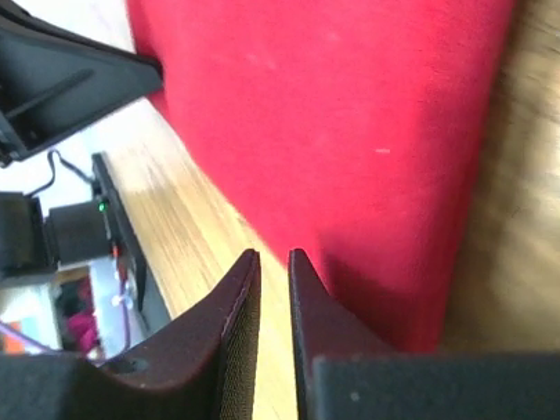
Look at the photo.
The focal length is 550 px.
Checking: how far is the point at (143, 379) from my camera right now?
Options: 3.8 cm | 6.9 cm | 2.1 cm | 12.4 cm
6.9 cm
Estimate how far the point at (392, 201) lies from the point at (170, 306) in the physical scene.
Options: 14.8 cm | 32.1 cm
32.1 cm
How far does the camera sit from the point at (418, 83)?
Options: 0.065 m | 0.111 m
0.111 m
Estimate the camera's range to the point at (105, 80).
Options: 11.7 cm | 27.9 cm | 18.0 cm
27.9 cm
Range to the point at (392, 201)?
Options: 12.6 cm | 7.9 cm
12.6 cm
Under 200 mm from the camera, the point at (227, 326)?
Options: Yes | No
Yes
